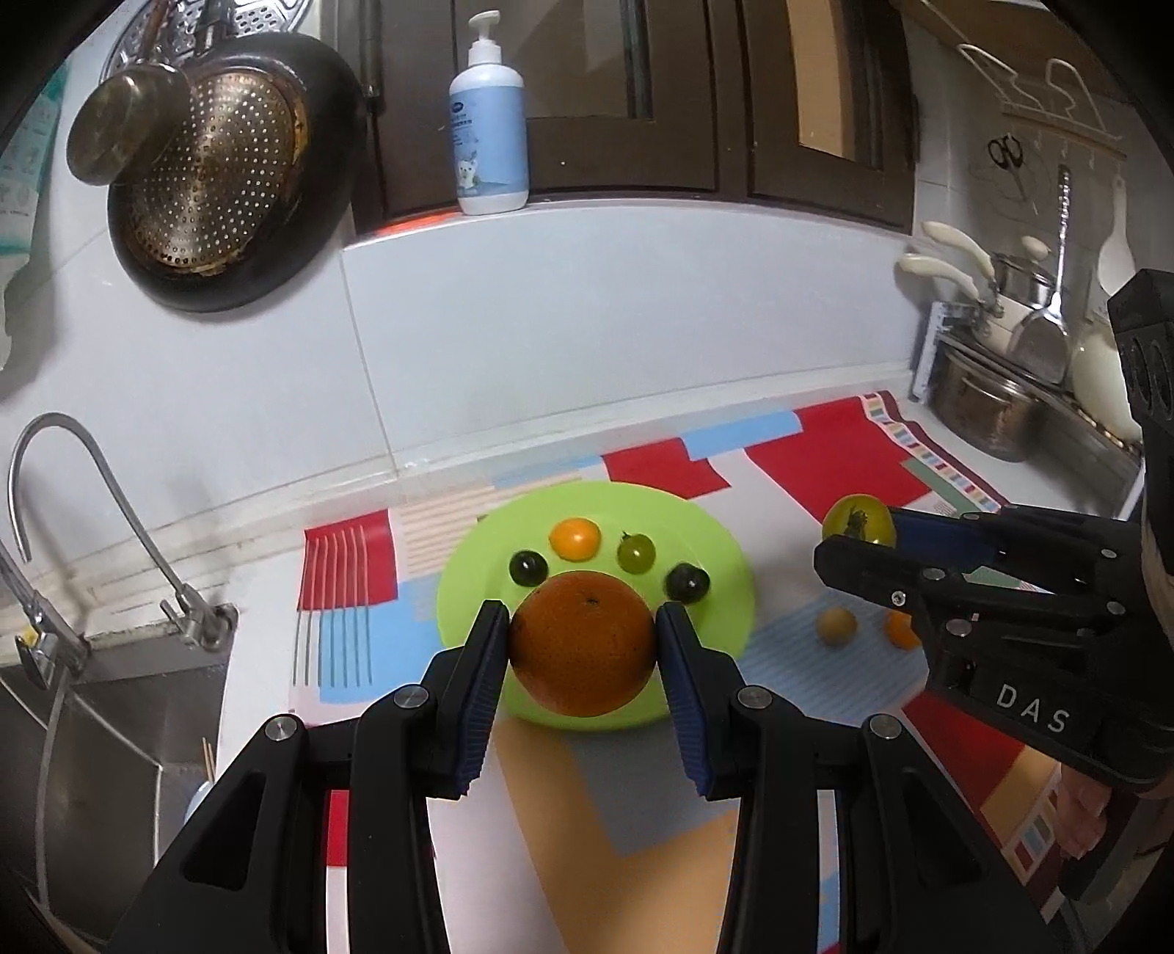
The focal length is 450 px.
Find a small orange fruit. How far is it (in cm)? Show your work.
Pixel: (574, 539)
Opposite edges: (549, 540), (601, 540)
Size in the image = 601 - 549 = 52 px
Real size ≈ 3.8 cm
Depth = focal length · real size / size in the image = 450 · 3.8 / 52 = 32.9 cm
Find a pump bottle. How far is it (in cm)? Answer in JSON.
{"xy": [487, 124], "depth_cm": 24.5}
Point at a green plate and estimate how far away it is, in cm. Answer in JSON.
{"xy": [723, 557], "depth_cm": 31.4}
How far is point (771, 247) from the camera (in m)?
0.372
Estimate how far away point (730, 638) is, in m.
0.260
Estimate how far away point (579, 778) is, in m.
0.212
